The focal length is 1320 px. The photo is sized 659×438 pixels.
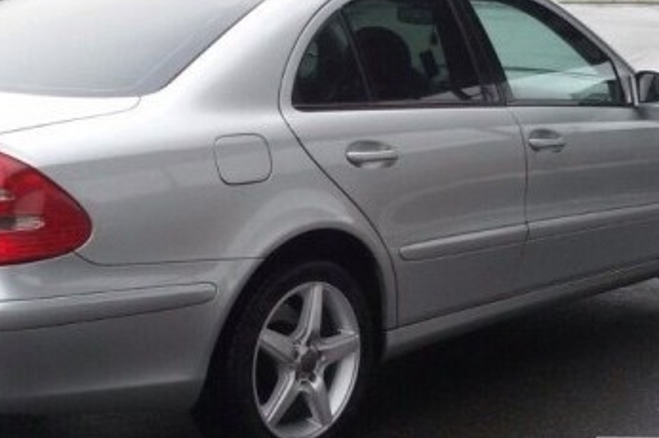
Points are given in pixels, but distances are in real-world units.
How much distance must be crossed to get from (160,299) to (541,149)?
1.81 meters

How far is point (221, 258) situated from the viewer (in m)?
3.74

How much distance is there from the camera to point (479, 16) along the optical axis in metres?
4.84

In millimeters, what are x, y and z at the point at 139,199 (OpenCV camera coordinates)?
(-512, -54, 3570)

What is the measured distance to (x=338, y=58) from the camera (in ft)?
14.1

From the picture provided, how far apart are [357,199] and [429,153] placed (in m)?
0.38

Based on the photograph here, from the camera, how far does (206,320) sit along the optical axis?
3725 millimetres

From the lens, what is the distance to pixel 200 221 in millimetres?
3687

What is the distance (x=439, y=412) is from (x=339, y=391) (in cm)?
58

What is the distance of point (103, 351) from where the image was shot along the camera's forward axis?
3527 millimetres

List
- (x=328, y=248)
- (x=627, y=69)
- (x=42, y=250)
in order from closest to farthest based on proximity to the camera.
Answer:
1. (x=42, y=250)
2. (x=328, y=248)
3. (x=627, y=69)

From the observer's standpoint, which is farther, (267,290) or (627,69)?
(627,69)

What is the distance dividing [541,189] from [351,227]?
104 cm

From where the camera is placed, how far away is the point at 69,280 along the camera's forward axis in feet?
11.3

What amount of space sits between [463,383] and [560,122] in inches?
41.4

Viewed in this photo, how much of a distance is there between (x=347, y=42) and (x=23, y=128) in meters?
1.24

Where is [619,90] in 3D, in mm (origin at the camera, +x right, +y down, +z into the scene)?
(1180, -522, 5384)

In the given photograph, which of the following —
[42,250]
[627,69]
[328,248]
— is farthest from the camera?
[627,69]

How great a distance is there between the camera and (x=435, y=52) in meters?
4.65

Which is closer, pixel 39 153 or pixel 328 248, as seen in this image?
pixel 39 153

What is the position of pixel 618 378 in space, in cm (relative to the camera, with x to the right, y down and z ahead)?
(111, 61, 510)

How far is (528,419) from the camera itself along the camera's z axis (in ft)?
15.2
